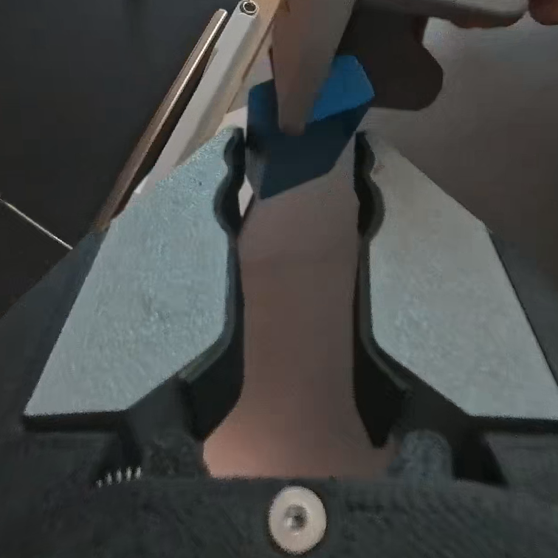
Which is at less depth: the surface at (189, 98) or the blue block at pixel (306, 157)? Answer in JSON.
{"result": "blue block at pixel (306, 157)"}

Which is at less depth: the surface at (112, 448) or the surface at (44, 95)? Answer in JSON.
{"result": "surface at (112, 448)"}

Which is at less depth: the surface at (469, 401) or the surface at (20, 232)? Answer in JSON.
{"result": "surface at (469, 401)"}

